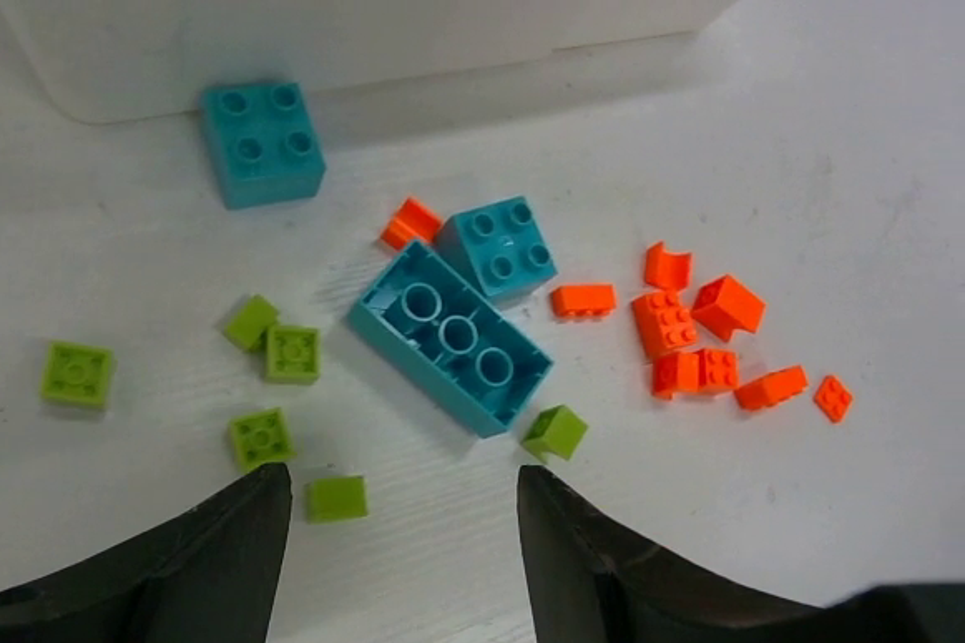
Query: If the arms must not cross, with one working from the image's left and the other from its right, which object goes to the left arm, the blue square brick at column 264, row 153 or the lime-green brick at column 557, row 431?
Result: the blue square brick
Query: If the blue square brick at column 264, row 153 were pushed sideways until it fit snugly against the lime-green brick at column 557, row 431, which way would it travel in the photo, left or right?
Result: right
Query: Someone directly in front of the camera, looking back at it, wants to face the orange lego at column 726, row 308. Should they turn left or right?
Result: left
